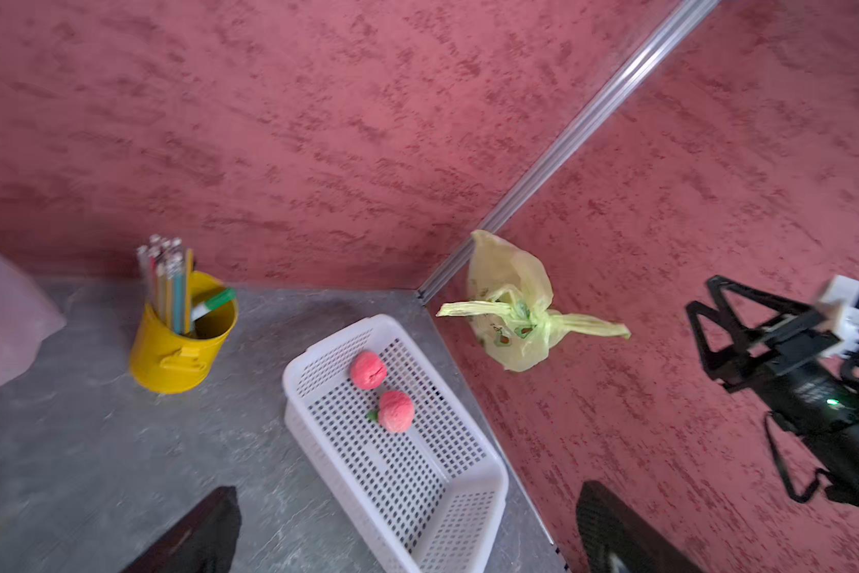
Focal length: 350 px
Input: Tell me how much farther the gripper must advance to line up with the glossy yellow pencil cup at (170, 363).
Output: The glossy yellow pencil cup at (170, 363) is 258 mm ahead.
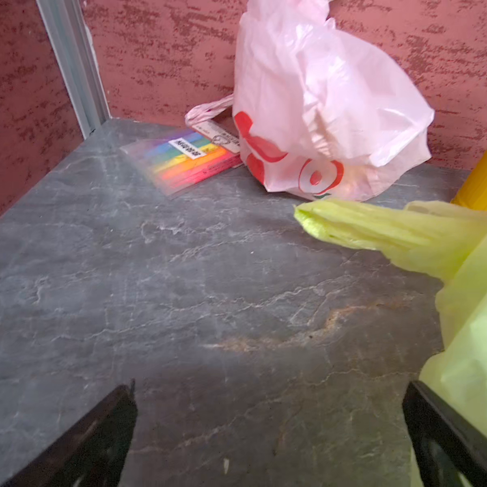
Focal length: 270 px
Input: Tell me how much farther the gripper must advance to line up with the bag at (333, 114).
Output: The bag at (333, 114) is 94 mm ahead.
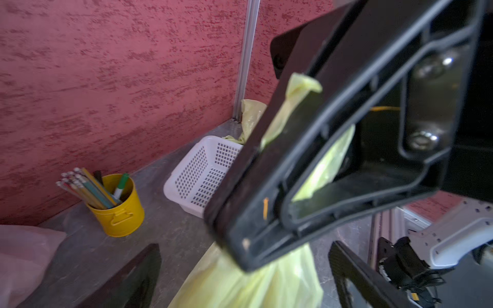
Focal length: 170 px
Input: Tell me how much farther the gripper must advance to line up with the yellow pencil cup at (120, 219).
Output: The yellow pencil cup at (120, 219) is 220 mm ahead.
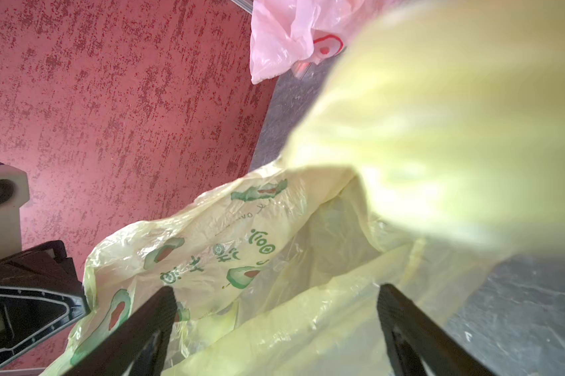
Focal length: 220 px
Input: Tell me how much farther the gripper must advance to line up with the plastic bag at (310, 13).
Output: The plastic bag at (310, 13) is 265 mm ahead.
